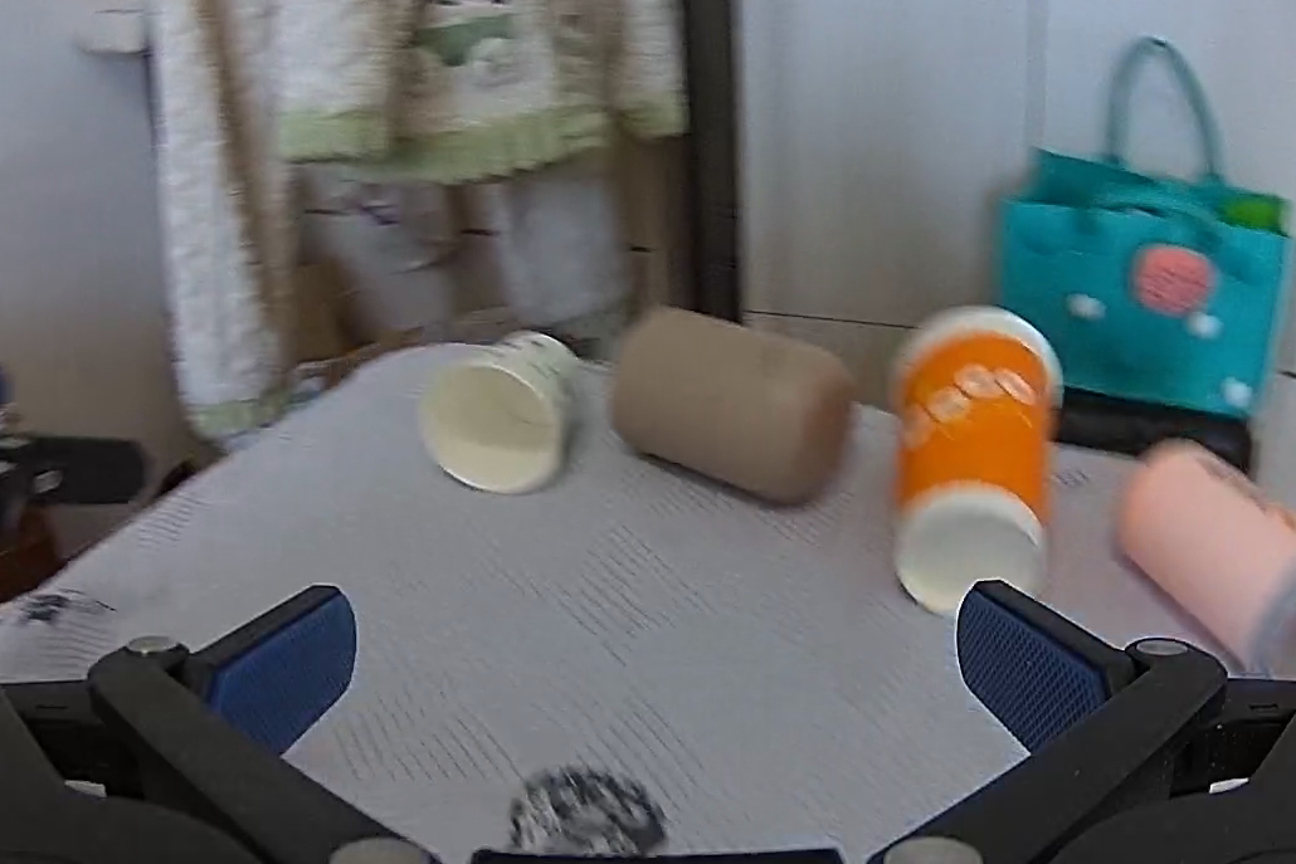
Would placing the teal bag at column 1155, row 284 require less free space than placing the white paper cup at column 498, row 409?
no
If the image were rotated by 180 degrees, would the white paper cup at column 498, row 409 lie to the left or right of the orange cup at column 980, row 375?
right
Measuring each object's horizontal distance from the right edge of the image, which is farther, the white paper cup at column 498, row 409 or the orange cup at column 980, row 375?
the white paper cup
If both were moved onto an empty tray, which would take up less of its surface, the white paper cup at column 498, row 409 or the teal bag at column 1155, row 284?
the white paper cup
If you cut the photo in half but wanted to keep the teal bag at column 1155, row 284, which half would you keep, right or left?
right
